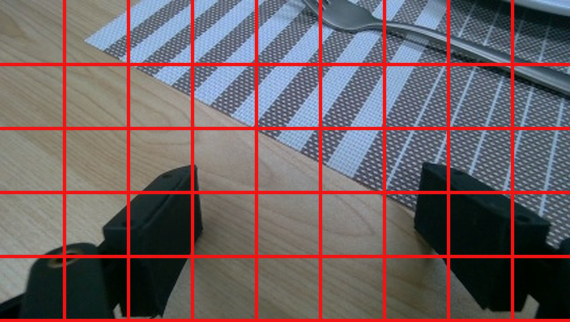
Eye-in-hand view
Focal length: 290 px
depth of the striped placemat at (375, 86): 5 inches
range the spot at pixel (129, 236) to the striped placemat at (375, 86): 5 inches
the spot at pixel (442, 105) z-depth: 5 inches
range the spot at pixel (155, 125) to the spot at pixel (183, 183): 2 inches
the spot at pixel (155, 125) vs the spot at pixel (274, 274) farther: the spot at pixel (155, 125)
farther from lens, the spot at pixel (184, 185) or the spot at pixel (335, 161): the spot at pixel (335, 161)
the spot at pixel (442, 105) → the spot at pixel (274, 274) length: 4 inches
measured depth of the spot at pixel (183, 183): 3 inches
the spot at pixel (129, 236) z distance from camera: 2 inches
